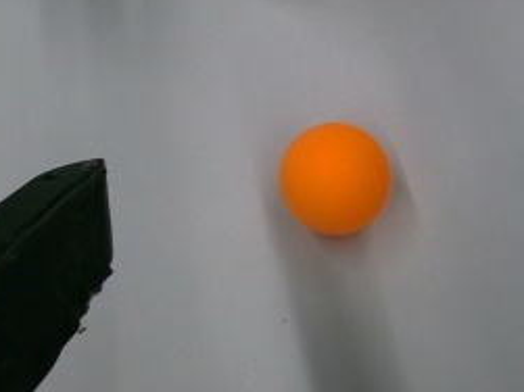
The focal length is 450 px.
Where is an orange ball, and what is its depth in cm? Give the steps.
Position in the image: (335, 178)
Opposite edges: (295, 138), (375, 218)
Size in pixels = √((375 − 295)² + (218 − 138)²) = 113 px
True size ≈ 3.8 cm
Depth = focal length × true size / size in pixels = 450 × 3.8 / 113 = 15.1 cm
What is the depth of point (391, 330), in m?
0.16
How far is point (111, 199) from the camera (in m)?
0.19
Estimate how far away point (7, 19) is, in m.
0.23
